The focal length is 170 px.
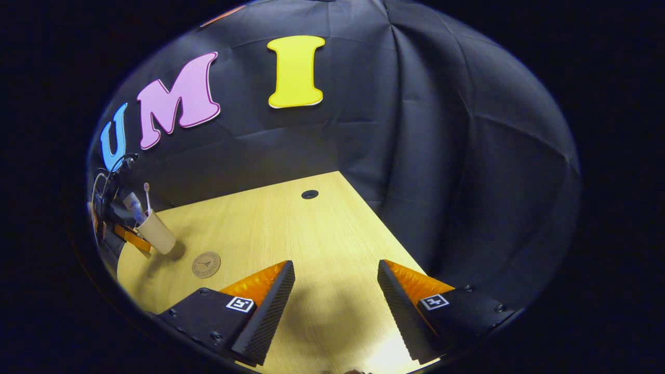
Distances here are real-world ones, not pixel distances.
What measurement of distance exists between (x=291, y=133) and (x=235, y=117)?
197 mm

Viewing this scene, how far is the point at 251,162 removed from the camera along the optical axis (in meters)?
0.53

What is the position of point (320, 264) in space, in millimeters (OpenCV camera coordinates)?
(-23, 153, 283)

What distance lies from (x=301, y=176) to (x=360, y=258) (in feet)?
1.44

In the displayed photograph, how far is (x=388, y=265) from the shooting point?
0.426 feet

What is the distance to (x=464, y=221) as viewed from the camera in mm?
425

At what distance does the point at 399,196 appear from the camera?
599mm

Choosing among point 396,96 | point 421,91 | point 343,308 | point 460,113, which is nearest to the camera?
point 343,308

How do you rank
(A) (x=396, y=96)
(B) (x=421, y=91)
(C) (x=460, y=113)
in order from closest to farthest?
(C) (x=460, y=113)
(B) (x=421, y=91)
(A) (x=396, y=96)

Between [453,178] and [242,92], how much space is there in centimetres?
72.7

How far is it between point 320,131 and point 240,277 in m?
0.52

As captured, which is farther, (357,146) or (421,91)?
(357,146)

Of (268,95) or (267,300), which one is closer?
(267,300)

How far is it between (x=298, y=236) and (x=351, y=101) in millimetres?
481

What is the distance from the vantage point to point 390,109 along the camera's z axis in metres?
0.49

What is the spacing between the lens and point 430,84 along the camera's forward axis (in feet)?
1.20

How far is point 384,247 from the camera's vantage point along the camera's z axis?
0.982ft

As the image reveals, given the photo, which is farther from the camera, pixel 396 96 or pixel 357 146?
pixel 357 146

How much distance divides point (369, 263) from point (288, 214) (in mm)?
266

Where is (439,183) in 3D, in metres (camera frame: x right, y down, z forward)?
(0.356, -0.030, 0.477)

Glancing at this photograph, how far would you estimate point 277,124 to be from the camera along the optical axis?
18.44 inches

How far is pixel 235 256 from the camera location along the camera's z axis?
1.004ft

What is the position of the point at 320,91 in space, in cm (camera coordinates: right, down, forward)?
(-3.8, -34.8, 42.4)
